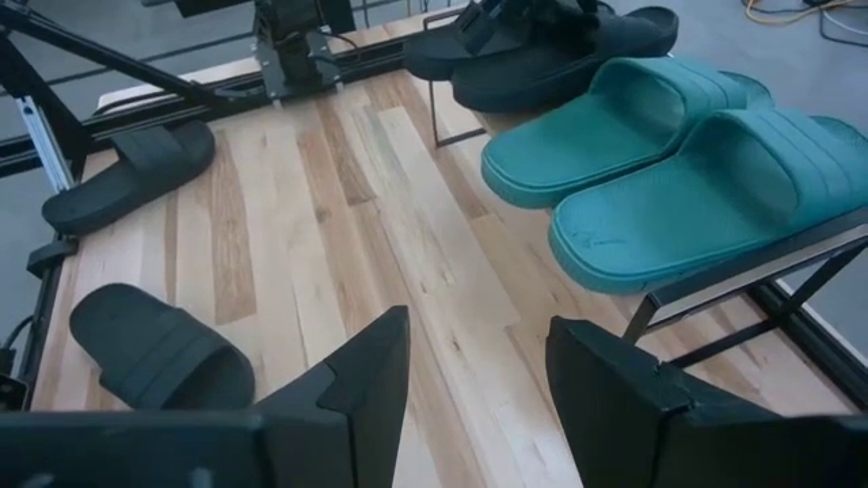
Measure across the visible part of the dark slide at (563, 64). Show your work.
True span ≈ 21.8 cm
Endpoints: (459, 102), (677, 23)
Span in pixels = √((677 - 459)² + (102 - 23)²) = 232 px
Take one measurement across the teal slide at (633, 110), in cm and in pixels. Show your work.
True span ≈ 20.5 cm
Endpoints: (486, 183), (715, 70)
Span in pixels = √((715 - 486)² + (183 - 70)²) = 255 px
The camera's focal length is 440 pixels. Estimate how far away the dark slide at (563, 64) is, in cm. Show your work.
Distance from the camera = focal length × true span / span in pixels = 440 × 21.8 / 232 = 41.3 cm
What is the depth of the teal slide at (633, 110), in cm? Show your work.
Distance from the camera = focal length × true span / span in pixels = 440 × 20.5 / 255 = 35.4 cm
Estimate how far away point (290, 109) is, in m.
0.732
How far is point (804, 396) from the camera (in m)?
0.387
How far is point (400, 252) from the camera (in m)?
0.525
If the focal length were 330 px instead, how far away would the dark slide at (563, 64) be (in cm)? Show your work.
Distance from the camera = focal length × true span / span in pixels = 330 × 21.8 / 232 = 31.0 cm
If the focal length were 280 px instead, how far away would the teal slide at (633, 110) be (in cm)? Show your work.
Distance from the camera = focal length × true span / span in pixels = 280 × 20.5 / 255 = 22.5 cm
